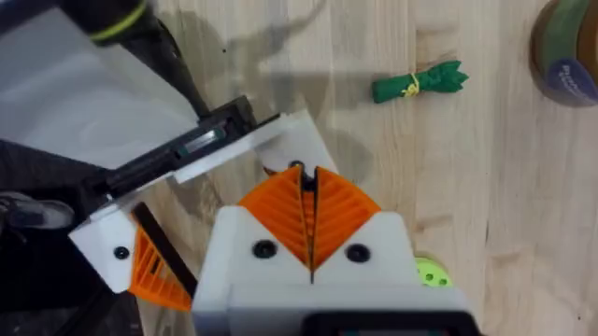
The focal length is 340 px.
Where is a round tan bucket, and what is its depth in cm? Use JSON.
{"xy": [568, 46], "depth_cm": 32.0}
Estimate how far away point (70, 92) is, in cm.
12.4
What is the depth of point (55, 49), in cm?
10.6
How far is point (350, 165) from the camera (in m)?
0.403
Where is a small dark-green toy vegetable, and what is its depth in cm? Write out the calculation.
Location: (421, 82)
Opposite edges: (372, 97), (464, 73)
Size in the image = √((464 - 372)² + (97 - 73)²) = 95 px
Real size ≈ 9.8 cm
Distance from the camera = focal length × real size / size in the image = 340 × 9.8 / 95 = 35.1 cm
